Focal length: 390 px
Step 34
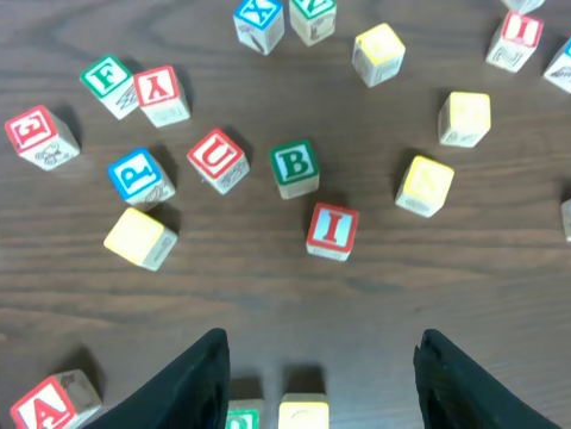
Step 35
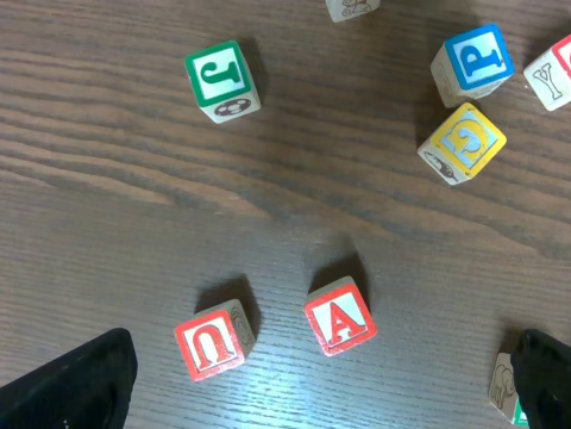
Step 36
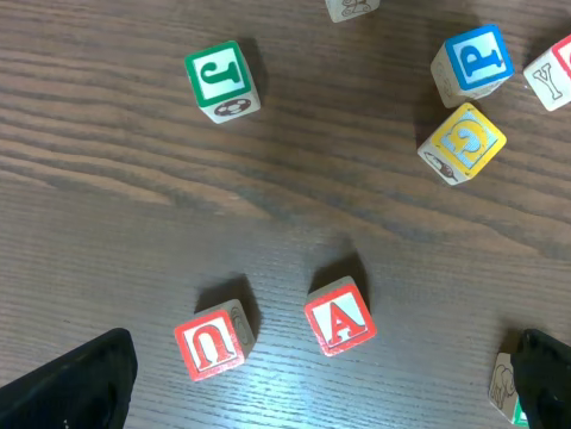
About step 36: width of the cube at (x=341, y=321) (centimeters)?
I'd estimate 2.9 cm.

